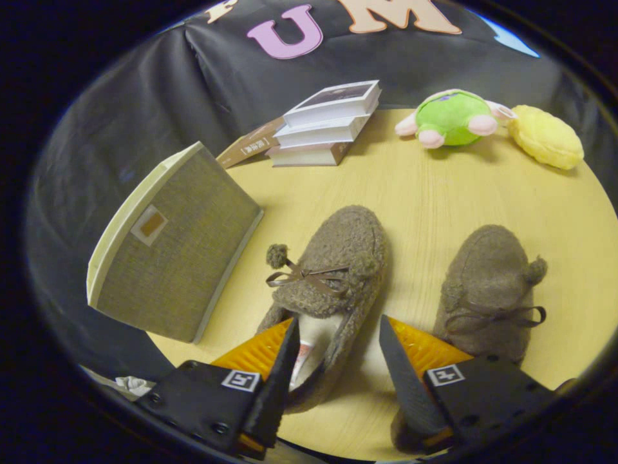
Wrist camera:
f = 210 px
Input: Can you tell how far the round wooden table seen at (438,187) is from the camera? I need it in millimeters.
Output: The depth at the round wooden table seen at (438,187) is 250mm.
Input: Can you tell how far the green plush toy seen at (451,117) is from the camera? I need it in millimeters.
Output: The depth at the green plush toy seen at (451,117) is 220mm.
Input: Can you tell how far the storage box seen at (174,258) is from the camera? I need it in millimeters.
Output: The depth at the storage box seen at (174,258) is 231mm.
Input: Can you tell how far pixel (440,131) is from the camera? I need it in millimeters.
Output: The depth at pixel (440,131) is 246mm.
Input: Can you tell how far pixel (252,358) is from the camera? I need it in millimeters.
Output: The depth at pixel (252,358) is 88mm.
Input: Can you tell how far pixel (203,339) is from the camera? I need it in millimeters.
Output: The depth at pixel (203,339) is 251mm.
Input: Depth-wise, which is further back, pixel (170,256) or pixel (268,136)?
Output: Between pixel (170,256) and pixel (268,136), the more distant from the lens is pixel (268,136).
